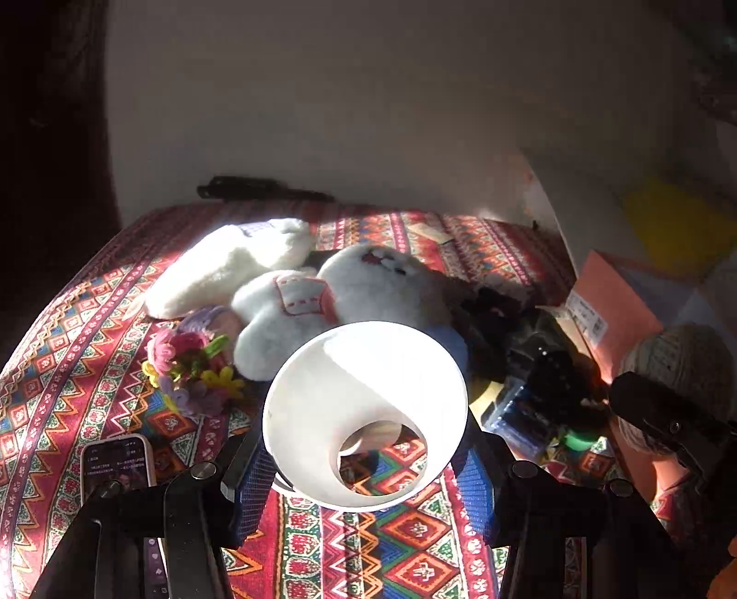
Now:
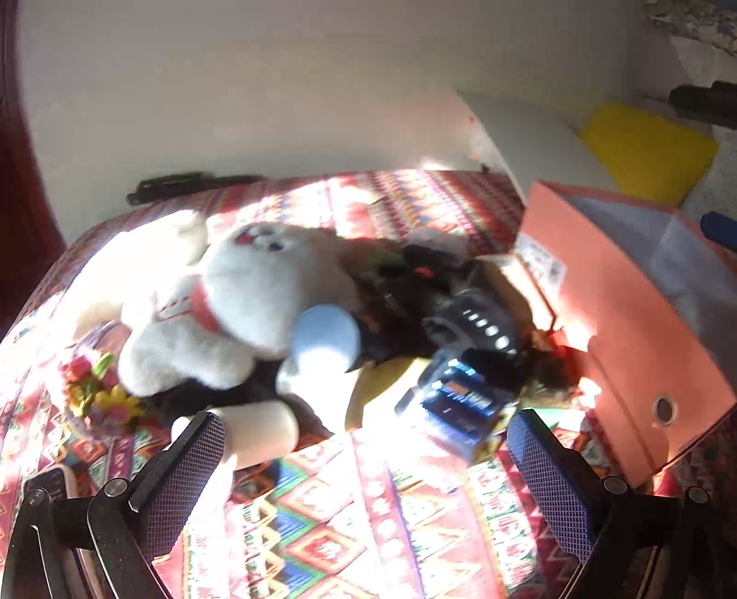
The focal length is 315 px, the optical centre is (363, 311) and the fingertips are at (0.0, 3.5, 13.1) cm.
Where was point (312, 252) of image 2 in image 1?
[429, 281]
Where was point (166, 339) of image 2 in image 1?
[295, 333]
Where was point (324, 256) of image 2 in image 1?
[436, 286]
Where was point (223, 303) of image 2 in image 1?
[356, 310]
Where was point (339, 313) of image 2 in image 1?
[454, 334]
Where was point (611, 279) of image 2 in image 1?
[641, 339]
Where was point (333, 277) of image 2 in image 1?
[439, 305]
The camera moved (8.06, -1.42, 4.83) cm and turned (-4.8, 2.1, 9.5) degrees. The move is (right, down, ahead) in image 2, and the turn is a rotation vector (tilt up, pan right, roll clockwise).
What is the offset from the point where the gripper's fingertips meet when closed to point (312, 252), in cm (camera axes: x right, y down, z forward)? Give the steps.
In image 1: (429, 281)
Lens distortion: small
With the camera's turn undone = (429, 281) rotated by (4.8, -2.1, -9.5) degrees = (410, 245)
Parallax in x = 410 − 312 = 98 px
Pixels from centre = 410 − 363 = 47 px
Depth = (focal length × move right − pixels from centre × move ahead) ÷ parallax = (315 × 8.06 − 47 × 4.83) ÷ 98 = (2538.9 − 227.01) ÷ 98 = 2311.89 ÷ 98 = 23.6 cm
Right of the camera = (x − centre x) × depth ÷ focal length = (312 − 363) × 23.6 ÷ 315 = -3.8 cm
Down from the camera = (y − centre y) × depth ÷ focal length = (252 − 311) × 23.6 ÷ 315 = -4.4 cm
From the fingertips = (right, down, depth) − fingertips = (-3.8, -4.4, 23.6) − (0.0, 3.5, 13.1) = (-3.8, -7.9, 10.5) cm
Between the fingers? no
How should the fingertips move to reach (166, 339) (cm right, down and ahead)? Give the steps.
In image 1: (295, 333)
Lens distortion: too large to triangulate
Depth by eye ≈ 19.3 cm
Right of the camera ≈ -14.0 cm
Down from the camera ≈ 2.0 cm
From the fingertips = (right, down, depth) − fingertips = (-14.0, 2.0, 19.3) − (0.0, 3.5, 13.1) = (-14.0, -1.5, 6.2) cm
Between the fingers? no
